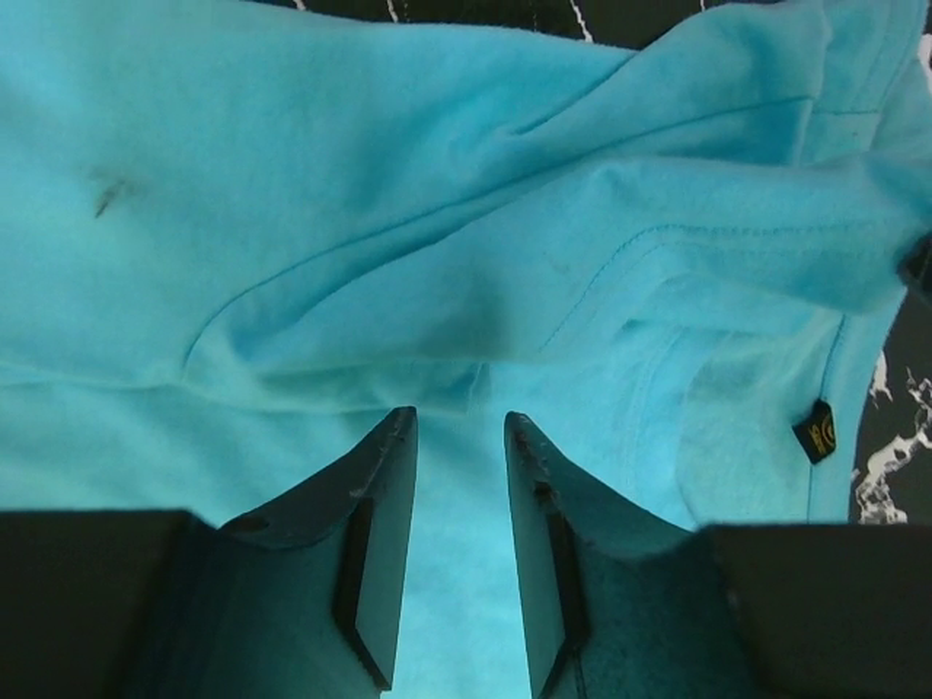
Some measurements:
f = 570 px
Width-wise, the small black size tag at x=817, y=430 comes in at 14 millimetres.
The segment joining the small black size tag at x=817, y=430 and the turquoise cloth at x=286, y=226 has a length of 190 millimetres.
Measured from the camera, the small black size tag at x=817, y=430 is 201 millimetres away.
